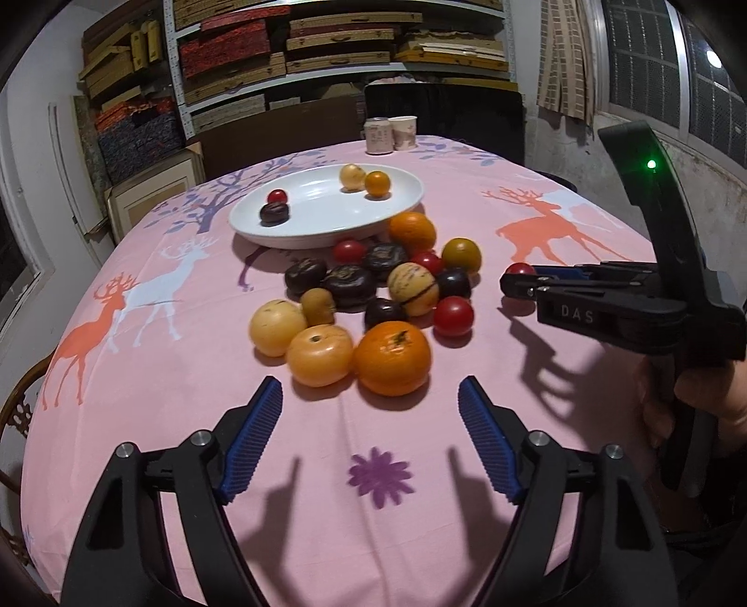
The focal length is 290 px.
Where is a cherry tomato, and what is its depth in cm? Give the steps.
Position in the image: (455, 314)
Edge pixels: (453, 296), (453, 336)
Size in pixels = 336 − 296 = 40 px
Real size ≈ 2.8 cm
Depth = focal length × real size / size in pixels = 290 × 2.8 / 40 = 20.3 cm
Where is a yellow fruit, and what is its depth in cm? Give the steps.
Position in the image: (411, 283)
Edge pixels: (394, 269), (433, 307)
Size in pixels = √((433 − 394)² + (307 − 269)²) = 54 px
Real size ≈ 3.9 cm
Depth = focal length × real size / size in pixels = 290 × 3.9 / 54 = 20.9 cm
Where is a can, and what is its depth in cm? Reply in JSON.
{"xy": [379, 142], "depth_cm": 59.6}
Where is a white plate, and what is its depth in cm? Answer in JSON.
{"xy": [327, 214], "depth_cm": 36.2}
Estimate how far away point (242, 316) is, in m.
0.239
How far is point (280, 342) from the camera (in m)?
0.190
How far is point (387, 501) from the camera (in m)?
0.119
